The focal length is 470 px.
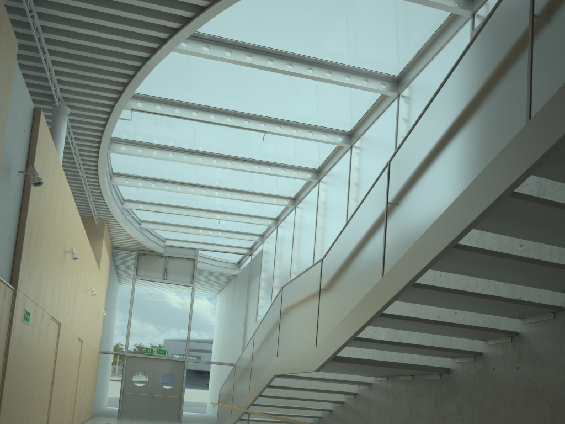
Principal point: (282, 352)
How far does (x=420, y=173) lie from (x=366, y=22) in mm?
3993

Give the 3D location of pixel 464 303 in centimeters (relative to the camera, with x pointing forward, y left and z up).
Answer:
(392, -152, 41)

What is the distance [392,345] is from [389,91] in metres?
4.76

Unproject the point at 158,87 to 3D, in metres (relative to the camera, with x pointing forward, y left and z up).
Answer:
(7.51, 1.99, 4.24)

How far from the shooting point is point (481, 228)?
310 centimetres

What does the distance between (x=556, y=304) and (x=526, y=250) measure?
667mm

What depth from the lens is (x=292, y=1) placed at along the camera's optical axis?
5.72 m

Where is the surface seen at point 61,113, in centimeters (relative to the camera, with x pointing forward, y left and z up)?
(701, 331, 357)

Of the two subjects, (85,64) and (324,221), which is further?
(324,221)

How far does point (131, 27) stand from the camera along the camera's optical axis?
5.53 m

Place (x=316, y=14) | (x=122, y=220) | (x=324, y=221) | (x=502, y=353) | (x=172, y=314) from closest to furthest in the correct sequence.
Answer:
(x=502, y=353) < (x=316, y=14) < (x=324, y=221) < (x=122, y=220) < (x=172, y=314)

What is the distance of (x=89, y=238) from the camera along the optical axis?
41.6ft

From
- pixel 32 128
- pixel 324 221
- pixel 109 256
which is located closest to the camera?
pixel 32 128

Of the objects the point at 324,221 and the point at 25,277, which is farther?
the point at 324,221

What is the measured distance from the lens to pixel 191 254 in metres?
16.4

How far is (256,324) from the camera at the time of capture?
49.1 ft

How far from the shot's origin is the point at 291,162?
33.1 feet

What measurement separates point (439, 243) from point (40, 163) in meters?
4.80

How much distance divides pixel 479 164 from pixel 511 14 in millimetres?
806

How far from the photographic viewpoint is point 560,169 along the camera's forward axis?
8.52 ft

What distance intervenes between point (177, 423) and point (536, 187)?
13154 mm

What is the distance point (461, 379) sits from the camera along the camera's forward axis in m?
5.08

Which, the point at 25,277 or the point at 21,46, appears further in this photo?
the point at 21,46
